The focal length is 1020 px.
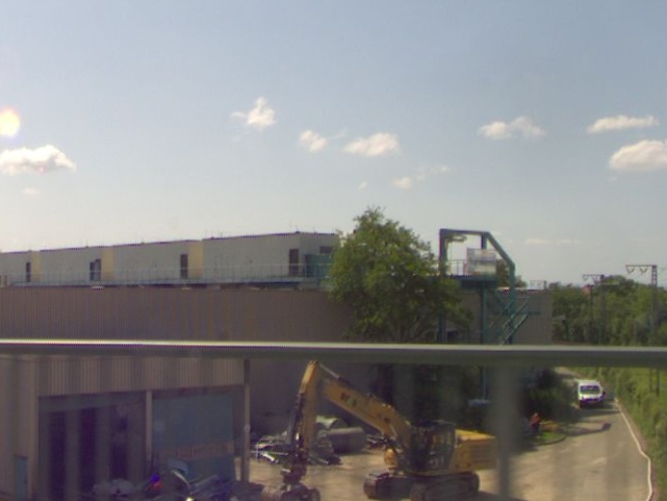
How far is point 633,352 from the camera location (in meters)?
3.41

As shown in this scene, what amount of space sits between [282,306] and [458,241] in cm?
1682

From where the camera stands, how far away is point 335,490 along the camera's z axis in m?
48.9

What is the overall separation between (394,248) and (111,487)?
102ft

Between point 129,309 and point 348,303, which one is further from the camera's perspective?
point 348,303

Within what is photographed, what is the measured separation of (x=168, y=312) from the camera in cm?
6120

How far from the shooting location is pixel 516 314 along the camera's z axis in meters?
84.5

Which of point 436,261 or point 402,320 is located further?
point 436,261

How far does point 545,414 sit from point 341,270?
20026 mm

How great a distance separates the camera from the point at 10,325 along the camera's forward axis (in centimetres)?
5299

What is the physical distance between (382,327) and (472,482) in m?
21.2

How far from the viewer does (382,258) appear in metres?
67.7

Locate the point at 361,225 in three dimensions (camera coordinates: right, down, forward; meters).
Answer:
(1.58, -1.53, 70.70)

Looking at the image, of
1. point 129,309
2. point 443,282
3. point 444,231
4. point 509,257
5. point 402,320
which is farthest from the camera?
point 509,257

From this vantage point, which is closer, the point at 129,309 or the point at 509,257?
the point at 129,309

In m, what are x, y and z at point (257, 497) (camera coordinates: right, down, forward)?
(-3.40, 10.61, 45.88)

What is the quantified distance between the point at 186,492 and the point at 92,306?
18.5 metres

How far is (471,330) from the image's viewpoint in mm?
71534

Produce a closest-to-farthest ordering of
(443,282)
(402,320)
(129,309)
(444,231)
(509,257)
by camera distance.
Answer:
(129,309) → (402,320) → (443,282) → (444,231) → (509,257)

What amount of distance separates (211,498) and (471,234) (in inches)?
1678

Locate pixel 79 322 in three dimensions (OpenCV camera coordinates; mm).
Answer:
(-14229, 3874, 56352)

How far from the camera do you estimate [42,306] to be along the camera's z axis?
54.5 metres

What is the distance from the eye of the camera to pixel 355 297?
7364 cm
